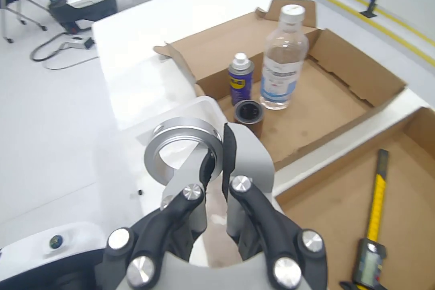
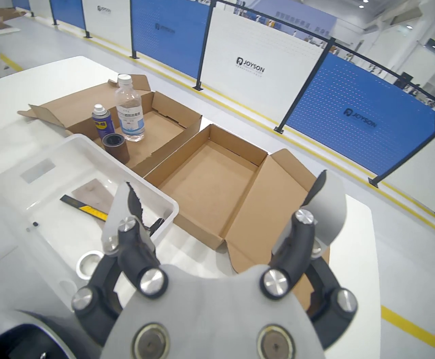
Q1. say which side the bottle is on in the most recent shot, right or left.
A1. left

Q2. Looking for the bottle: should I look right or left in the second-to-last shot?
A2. right

